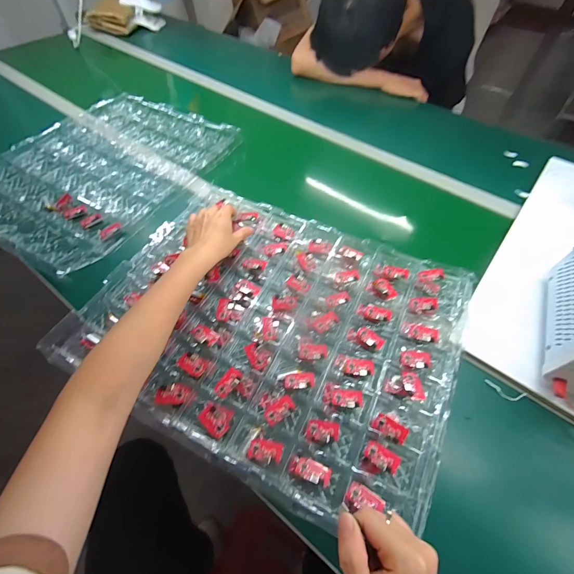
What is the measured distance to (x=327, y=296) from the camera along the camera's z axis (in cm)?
45.0

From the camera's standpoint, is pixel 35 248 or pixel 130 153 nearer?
pixel 35 248

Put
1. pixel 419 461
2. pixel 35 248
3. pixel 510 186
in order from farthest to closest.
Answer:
1. pixel 510 186
2. pixel 35 248
3. pixel 419 461

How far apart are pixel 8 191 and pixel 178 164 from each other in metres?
0.33

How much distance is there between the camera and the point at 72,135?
2.273 ft

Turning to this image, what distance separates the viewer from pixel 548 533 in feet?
1.13

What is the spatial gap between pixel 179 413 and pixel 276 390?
0.12 metres

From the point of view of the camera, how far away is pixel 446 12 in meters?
0.92

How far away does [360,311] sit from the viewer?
0.44 metres

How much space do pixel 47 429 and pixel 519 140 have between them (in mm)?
1011

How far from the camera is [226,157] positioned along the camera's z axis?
67.4cm

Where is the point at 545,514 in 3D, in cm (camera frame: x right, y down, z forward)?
(31.5, 27.8, 35.2)

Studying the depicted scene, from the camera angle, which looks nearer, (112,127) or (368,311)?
(368,311)

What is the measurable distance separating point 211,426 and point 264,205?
37.8cm

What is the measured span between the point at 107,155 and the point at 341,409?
0.70m

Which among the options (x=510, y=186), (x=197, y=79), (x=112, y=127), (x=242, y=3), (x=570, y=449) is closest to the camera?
(x=570, y=449)

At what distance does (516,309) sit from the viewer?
2.069 feet

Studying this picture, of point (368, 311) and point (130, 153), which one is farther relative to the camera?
point (130, 153)

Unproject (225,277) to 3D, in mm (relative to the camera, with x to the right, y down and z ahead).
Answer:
(-95, -12, 469)

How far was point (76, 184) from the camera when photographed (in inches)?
23.92

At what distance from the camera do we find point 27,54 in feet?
3.43

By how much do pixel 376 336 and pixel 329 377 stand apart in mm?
88

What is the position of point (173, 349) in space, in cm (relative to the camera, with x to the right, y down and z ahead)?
(-15.2, 8.6, 40.0)
